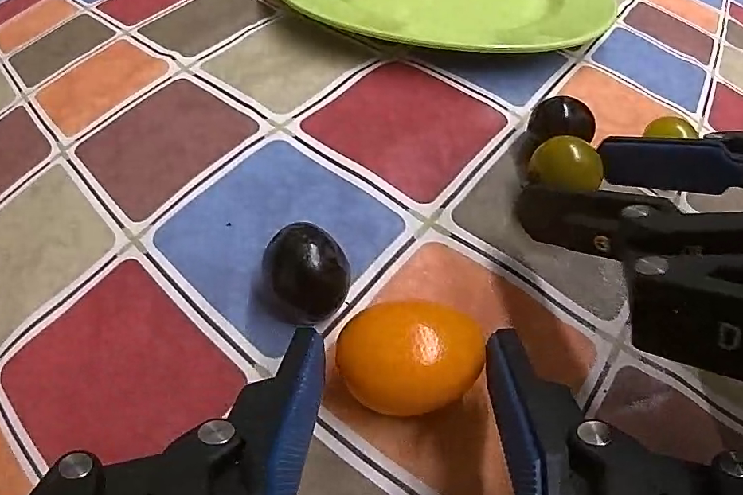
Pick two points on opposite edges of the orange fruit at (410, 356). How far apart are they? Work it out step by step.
True size ≈ 3.0 cm
Edge pixels: (410, 298), (410, 417)
Size in pixels = 417 - 298 = 119 px
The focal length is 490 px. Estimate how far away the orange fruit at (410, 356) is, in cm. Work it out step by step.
Distance from the camera = focal length × true size / size in pixels = 490 × 3.0 / 119 = 12.4 cm
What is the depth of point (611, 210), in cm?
12.6
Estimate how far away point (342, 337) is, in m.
0.120
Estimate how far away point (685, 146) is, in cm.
14.8
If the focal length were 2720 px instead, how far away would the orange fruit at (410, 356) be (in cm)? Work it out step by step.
Distance from the camera = focal length × true size / size in pixels = 2720 × 3.0 / 119 = 68.6 cm
